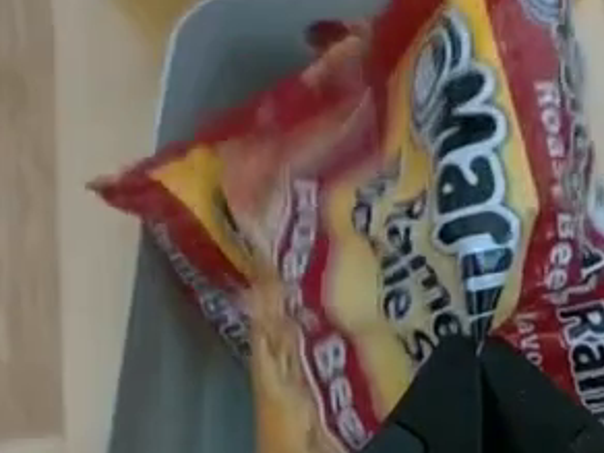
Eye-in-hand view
> What's the range from the camera to the red-orange packet at (x=443, y=269)? [centimeters] Just the number.
11.5
> What's the range from the camera to the surface at (x=48, y=17)? [centimeters] Just the number.
36.1
> What's the range from the camera to the surface at (x=141, y=257)? [centimeters] Just the number.
22.5
> What's the range from the camera to the surface at (x=416, y=114)? [centimeters] Just the number.
12.8
> What's the range from the camera to the surface at (x=13, y=354)? [centimeters] Just the number.
29.5
